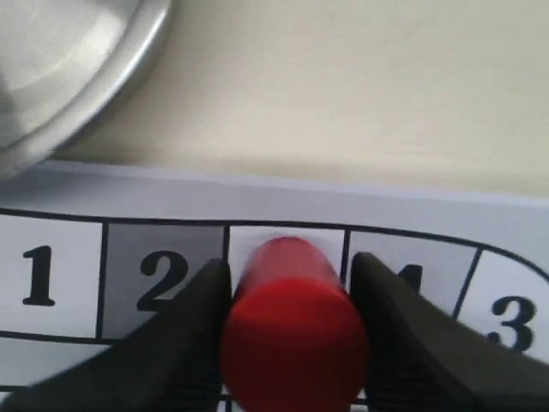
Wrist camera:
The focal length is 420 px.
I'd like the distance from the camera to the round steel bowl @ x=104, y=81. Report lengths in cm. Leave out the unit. 11.4
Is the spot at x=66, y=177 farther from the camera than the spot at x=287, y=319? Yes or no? yes
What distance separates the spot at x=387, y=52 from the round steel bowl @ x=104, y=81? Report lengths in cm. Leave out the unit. 10.1
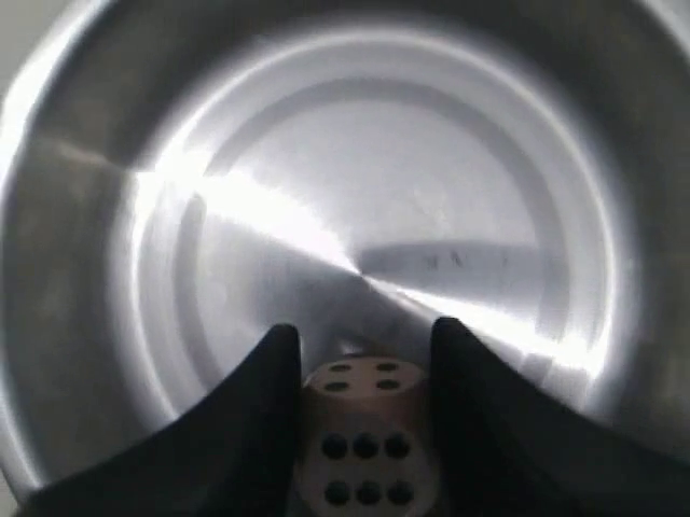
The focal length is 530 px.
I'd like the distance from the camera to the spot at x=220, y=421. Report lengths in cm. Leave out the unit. 7.6
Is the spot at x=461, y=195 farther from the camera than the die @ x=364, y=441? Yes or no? yes
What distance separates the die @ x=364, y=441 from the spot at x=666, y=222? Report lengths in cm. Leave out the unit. 9.1
